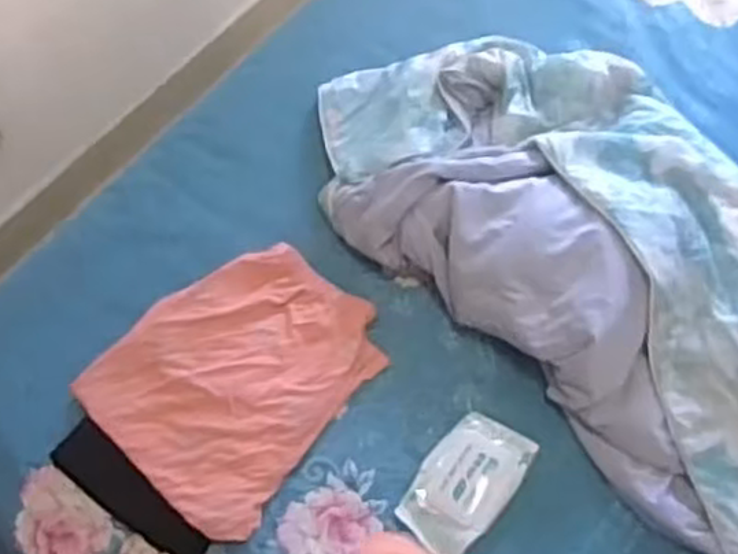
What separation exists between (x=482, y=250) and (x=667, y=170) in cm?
25.5

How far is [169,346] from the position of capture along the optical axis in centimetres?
107.8

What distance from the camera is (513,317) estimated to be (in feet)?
3.493

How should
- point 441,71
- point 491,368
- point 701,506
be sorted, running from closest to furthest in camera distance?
1. point 701,506
2. point 491,368
3. point 441,71

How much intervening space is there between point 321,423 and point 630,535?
1.170 feet

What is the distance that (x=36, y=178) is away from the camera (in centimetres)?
167.2

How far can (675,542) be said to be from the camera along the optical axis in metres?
1.022

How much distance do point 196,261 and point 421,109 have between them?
0.345 meters

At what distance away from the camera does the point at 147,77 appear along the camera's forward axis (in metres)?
1.851

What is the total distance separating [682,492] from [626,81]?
1.839 feet

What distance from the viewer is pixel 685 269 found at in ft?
3.513

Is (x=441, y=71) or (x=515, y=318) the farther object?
(x=441, y=71)

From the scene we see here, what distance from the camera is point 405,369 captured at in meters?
1.122

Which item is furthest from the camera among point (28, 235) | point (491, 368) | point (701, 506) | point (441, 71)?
point (28, 235)

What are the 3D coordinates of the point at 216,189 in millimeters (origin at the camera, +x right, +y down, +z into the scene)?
(-196, -111, 1206)

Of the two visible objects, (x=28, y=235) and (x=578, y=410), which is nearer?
(x=578, y=410)

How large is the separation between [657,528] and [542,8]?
766 mm

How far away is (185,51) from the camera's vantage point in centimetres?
189.9

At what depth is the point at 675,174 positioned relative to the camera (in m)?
1.150

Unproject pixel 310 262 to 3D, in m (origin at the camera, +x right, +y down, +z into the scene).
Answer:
(-0.073, -0.018, 1.185)

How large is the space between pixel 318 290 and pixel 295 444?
0.649ft

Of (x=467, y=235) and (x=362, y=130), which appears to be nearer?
(x=467, y=235)

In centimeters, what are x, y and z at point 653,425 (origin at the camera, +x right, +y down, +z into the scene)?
(31.0, 16.2, 104.3)
